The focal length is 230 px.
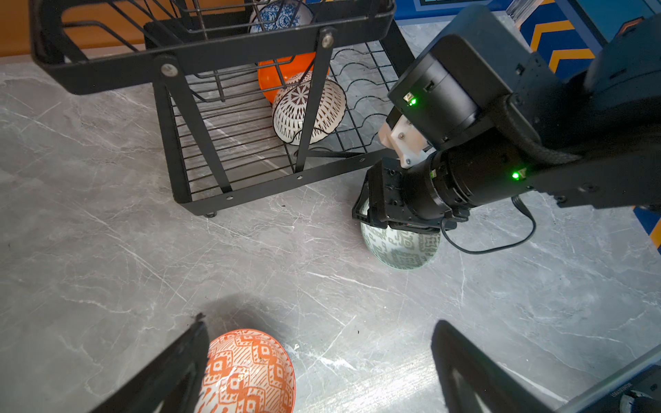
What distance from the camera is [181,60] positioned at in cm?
13.1

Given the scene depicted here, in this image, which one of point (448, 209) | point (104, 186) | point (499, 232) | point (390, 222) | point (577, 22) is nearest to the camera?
point (448, 209)

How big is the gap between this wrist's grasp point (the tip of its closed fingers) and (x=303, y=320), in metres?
0.252

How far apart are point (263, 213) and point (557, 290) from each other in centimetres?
50.6

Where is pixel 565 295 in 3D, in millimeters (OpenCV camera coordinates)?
(412, 147, 392)

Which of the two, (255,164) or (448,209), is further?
(255,164)

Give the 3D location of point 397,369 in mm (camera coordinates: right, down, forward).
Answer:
(106, 218, 322)

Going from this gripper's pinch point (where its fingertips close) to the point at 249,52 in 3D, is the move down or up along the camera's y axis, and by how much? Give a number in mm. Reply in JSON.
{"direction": "up", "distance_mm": 137}

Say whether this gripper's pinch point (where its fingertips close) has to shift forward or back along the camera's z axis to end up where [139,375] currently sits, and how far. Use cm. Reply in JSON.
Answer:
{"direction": "back", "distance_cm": 3.0}

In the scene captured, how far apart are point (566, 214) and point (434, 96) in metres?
0.493

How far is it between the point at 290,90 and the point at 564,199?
29.1cm

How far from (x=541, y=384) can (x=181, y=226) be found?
574 mm

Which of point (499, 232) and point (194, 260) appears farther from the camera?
point (499, 232)

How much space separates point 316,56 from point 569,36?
76.3 cm

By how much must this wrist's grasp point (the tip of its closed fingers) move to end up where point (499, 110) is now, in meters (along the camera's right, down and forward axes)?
(0.105, -0.101, 0.042)

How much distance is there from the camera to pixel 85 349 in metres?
0.279

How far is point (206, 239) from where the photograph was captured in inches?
13.17

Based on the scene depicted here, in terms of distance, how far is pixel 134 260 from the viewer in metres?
0.314

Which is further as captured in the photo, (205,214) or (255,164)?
(255,164)

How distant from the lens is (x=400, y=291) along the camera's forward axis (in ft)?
1.159

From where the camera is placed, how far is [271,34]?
0.449ft

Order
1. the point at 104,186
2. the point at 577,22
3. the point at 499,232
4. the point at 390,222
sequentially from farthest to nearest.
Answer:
the point at 577,22, the point at 499,232, the point at 104,186, the point at 390,222

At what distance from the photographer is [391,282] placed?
1.165 ft

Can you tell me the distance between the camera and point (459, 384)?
0.082 metres

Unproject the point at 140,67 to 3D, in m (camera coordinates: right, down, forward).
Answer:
(-0.099, -0.069, 0.127)

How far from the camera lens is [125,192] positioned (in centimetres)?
33.7

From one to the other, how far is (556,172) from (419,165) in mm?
112
